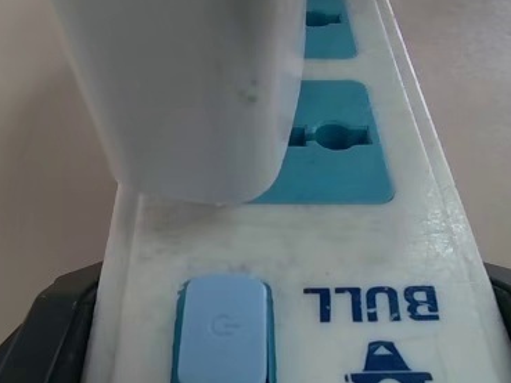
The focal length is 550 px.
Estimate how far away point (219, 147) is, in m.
0.071
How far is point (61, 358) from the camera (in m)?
0.068
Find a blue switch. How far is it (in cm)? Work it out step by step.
Pixel: (223, 331)
Opposite edges: (178, 341), (269, 344)
Size in the image = √((269 - 178)² + (344 - 341)²) = 91 px
True size ≈ 1.1 cm
Depth = focal length · true size / size in the image = 550 · 1.1 / 91 = 6.6 cm
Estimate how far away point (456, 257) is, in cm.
8.0
